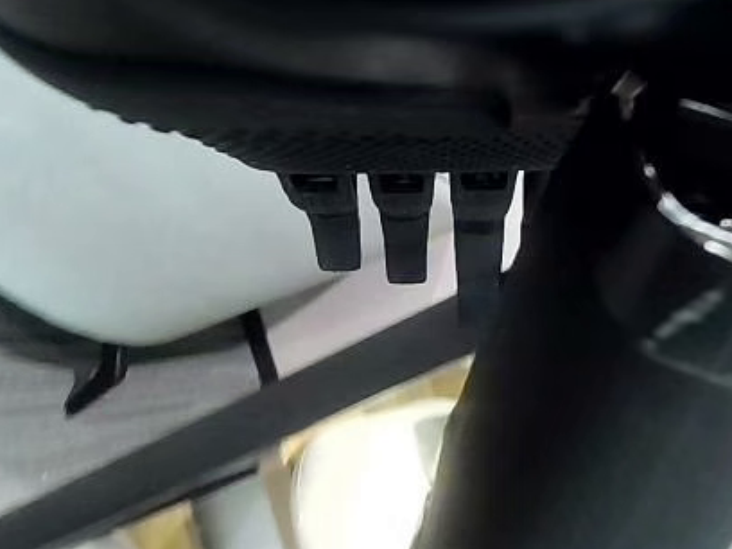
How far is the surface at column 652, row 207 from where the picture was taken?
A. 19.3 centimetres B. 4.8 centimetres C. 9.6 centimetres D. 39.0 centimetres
B
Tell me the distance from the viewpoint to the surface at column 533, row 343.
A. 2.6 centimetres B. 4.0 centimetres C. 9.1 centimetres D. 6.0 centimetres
D
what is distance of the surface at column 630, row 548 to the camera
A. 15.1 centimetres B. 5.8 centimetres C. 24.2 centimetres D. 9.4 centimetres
B
